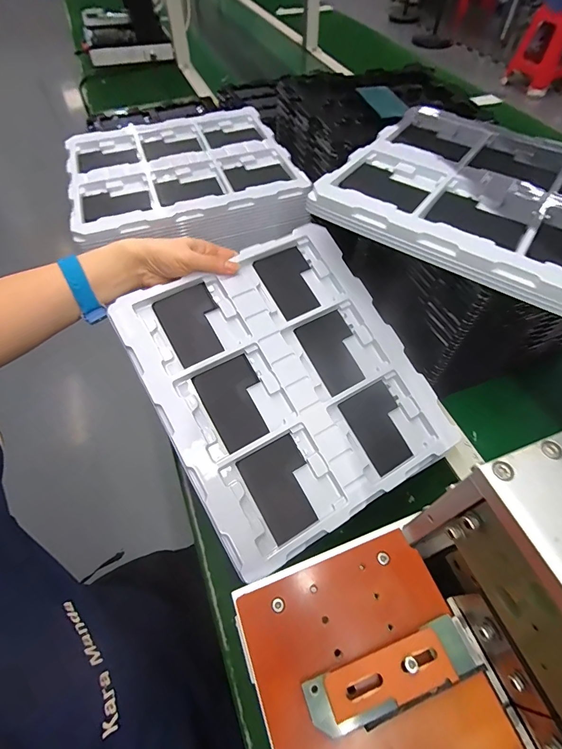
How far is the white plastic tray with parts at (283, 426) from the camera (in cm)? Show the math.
Endpoints: (135, 291), (282, 565)
Real size ~ 34.3 cm
Size in pixels = sqrt((282 - 135)**2 + (565 - 291)**2) = 311 px
Focal length ~ 370 px
Depth = focal length * real size / size in pixels = 370 * 34.3 / 311 = 40.8 cm
